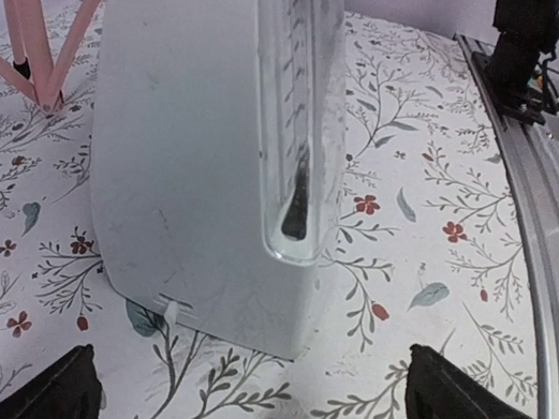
Tell me the distance from the viewpoint to pixel (548, 223). In mm, please.
Answer:
241
For this image, determine the depth of pixel (54, 389). In mm, please.
Answer:
69
How far away does pixel (178, 410) sit from the point where this was shot in mm?
Answer:
135
Camera-to-pixel (413, 110) range in mm?
Answer:
333
Which is closer to where the photo was taken from, pixel (206, 250) or pixel (364, 219)?
Answer:
pixel (206, 250)
